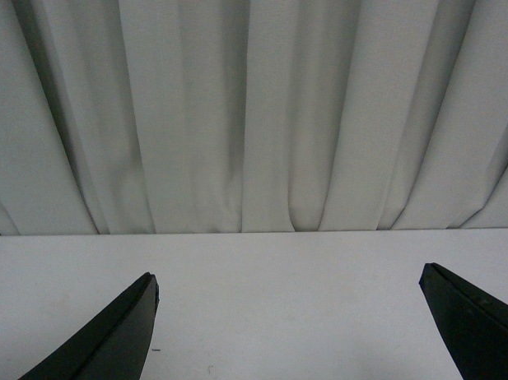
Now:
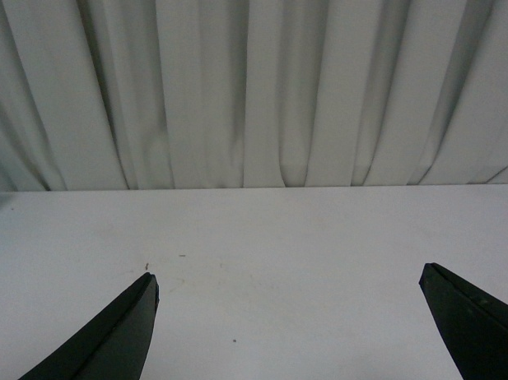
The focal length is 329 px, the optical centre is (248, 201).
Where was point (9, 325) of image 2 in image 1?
[8, 326]
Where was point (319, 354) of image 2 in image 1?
[320, 356]
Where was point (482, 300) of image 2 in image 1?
on the gripper
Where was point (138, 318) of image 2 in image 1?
on the gripper
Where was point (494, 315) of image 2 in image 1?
on the gripper
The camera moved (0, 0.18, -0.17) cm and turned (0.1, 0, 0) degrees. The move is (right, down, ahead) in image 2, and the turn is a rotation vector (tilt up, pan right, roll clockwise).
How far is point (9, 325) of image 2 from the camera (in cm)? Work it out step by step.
In image 1: (8, 326)
Lens distortion: small
Corrected for the turn = (8, 326) rotated by (-0.1, 0, 0) degrees = (8, 327)
Shift in y = 327 - 325 = 2 px, too small to triangulate
Estimated depth ≈ 40.5 cm
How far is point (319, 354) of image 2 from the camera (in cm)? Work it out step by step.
In image 1: (320, 356)
Lens distortion: small
Corrected for the turn = (320, 356) rotated by (-0.1, 0, 0) degrees = (320, 357)
Shift in y = 357 - 354 = 3 px, too small to triangulate
Estimated depth ≈ 36.2 cm
